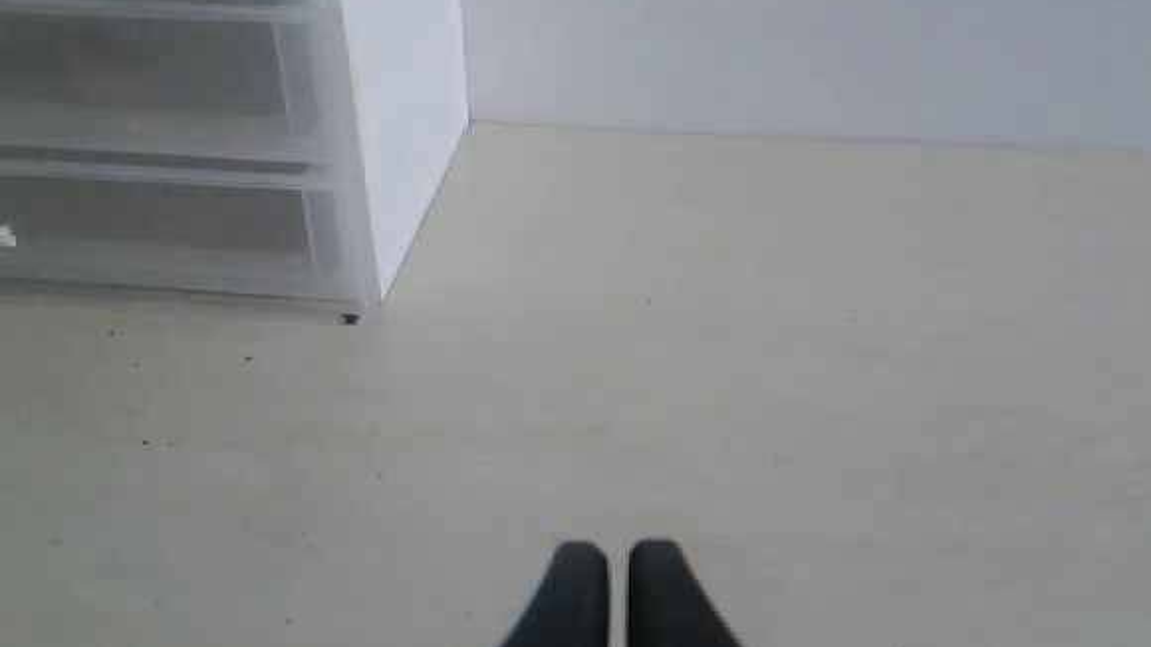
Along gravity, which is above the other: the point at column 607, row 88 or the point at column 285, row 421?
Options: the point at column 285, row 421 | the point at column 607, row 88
the point at column 607, row 88
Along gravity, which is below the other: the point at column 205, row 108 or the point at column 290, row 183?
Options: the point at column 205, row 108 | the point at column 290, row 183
the point at column 290, row 183
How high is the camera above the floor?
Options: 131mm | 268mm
268mm
